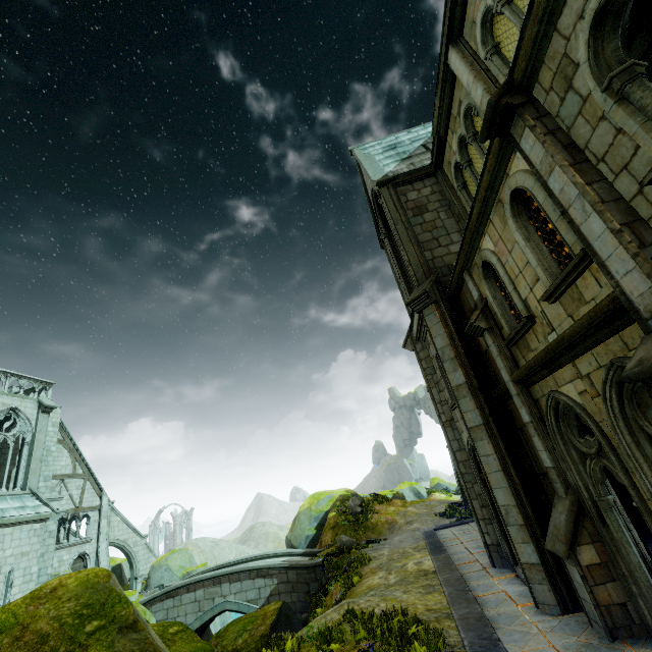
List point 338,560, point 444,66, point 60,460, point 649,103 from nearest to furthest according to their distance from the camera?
1. point 649,103
2. point 444,66
3. point 338,560
4. point 60,460

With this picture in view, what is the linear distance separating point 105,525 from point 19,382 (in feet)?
45.5

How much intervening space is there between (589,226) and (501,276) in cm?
331

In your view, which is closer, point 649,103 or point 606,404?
point 649,103

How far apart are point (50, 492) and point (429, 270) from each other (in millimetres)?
28741

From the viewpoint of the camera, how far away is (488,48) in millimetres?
7941

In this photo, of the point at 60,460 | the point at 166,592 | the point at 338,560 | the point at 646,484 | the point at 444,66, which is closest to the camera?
the point at 646,484

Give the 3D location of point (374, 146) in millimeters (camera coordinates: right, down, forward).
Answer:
(2503, -9299, 16859)

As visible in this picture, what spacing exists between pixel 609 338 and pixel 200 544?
66.2 metres

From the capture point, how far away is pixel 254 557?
21.8m

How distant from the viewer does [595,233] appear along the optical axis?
416cm

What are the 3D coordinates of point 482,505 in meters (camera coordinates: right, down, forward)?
(5.46, 6.27, 11.38)

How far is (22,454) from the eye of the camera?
18688 mm

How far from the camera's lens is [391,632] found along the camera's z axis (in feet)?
24.9

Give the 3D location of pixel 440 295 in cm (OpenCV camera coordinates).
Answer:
(383, -100, 1090)

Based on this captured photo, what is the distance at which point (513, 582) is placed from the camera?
9.48 metres

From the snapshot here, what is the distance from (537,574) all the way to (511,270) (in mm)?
7087

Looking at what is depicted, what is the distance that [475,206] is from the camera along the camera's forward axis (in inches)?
293

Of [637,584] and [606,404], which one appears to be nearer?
[606,404]

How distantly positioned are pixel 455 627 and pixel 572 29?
11819 mm

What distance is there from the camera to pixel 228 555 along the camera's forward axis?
178 feet

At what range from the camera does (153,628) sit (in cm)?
914

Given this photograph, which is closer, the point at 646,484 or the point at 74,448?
the point at 646,484
